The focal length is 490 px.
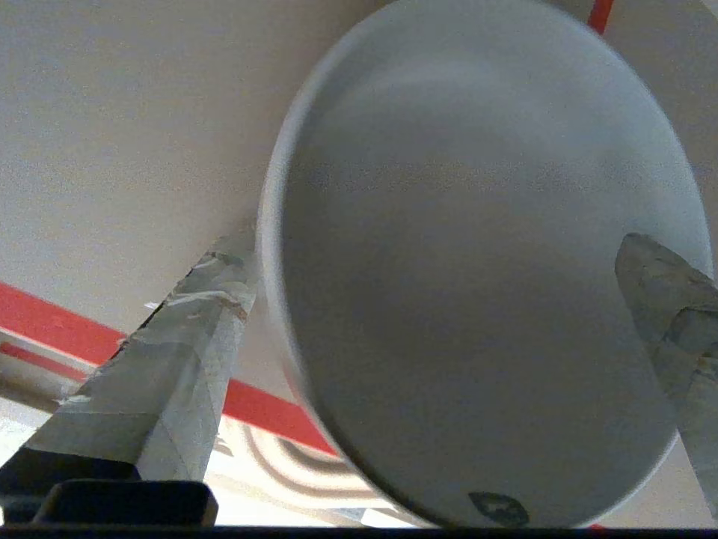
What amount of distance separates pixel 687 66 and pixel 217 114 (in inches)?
8.59

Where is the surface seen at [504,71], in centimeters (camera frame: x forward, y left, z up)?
(12.1, -3.7, 5.0)

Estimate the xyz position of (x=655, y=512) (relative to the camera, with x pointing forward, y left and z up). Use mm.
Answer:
(188, -122, -100)

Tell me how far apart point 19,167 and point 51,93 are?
18 mm

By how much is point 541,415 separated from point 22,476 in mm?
104

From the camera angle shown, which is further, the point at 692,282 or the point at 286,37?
the point at 286,37

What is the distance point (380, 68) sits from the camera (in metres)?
0.110

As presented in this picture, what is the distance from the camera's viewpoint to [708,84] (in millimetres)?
223

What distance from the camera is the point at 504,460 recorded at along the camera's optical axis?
11.0cm

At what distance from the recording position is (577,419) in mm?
116

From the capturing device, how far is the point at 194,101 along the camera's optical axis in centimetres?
13.0

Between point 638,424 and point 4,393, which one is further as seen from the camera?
point 4,393

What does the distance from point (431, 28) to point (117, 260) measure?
0.090m

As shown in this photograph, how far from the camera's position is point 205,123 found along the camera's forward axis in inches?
5.15

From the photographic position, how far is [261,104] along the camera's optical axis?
0.451 ft

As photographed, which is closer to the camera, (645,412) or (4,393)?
(645,412)

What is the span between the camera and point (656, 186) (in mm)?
124
